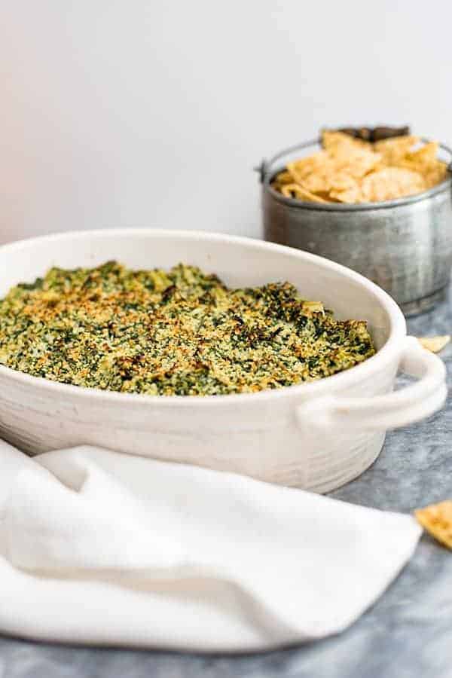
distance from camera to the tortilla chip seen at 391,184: 1.287 m
